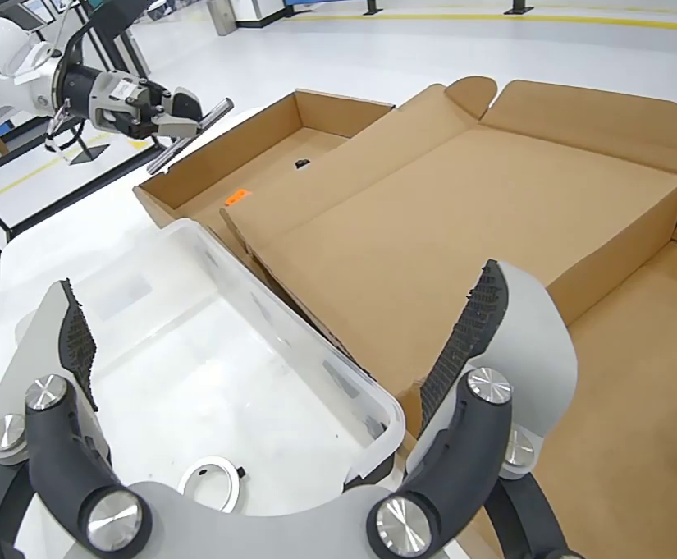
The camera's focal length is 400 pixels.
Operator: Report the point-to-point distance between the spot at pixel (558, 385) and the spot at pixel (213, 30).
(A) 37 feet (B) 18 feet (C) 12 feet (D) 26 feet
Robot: B
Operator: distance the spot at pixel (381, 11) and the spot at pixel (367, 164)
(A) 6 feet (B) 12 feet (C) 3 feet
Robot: B
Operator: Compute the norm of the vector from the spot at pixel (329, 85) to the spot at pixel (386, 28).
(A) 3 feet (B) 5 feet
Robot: A
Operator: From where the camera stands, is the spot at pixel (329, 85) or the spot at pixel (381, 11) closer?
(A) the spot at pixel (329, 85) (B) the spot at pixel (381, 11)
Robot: A
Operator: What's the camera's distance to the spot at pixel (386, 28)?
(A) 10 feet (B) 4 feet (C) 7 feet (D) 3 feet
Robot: A
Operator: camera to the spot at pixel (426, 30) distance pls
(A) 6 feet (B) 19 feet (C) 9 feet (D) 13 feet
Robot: C
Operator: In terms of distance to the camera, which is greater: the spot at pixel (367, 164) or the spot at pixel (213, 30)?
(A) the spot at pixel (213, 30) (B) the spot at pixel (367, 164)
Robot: A
